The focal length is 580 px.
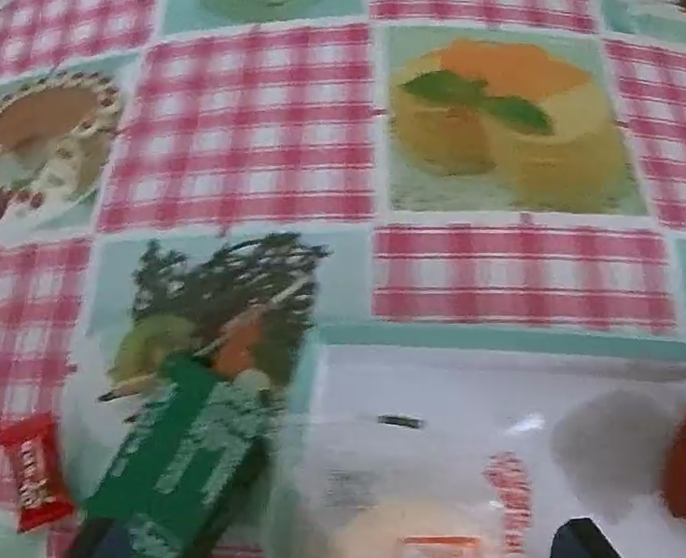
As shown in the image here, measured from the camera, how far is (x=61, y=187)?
0.835 ft

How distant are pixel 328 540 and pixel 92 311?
14.0cm

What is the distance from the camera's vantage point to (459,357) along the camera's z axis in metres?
0.186

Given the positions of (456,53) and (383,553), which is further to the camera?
(456,53)

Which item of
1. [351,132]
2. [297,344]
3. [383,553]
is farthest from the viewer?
[351,132]

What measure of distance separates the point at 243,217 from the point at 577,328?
0.140 meters

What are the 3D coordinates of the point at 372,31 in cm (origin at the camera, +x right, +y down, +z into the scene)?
(1.5, -12.8, 27.6)

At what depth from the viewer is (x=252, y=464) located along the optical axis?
168 mm

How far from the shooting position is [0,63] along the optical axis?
0.989ft

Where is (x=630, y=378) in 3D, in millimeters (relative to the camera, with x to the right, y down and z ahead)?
(104, 33, 187)

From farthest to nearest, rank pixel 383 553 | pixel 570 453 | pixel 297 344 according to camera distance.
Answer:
pixel 297 344
pixel 570 453
pixel 383 553

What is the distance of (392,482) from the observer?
5.89 inches

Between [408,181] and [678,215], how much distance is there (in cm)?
12.0

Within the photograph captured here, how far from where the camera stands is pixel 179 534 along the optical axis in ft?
0.512

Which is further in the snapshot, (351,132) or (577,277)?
(351,132)

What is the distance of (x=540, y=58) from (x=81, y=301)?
0.802 feet

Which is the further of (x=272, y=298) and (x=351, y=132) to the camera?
(x=351, y=132)

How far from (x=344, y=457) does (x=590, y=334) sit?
87mm

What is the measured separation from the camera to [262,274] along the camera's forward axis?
8.74 inches

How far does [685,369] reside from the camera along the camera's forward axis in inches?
7.04

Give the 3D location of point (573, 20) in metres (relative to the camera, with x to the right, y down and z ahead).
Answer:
(0.123, -0.145, 0.273)

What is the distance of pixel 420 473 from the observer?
0.149 m

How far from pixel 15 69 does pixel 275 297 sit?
0.240m
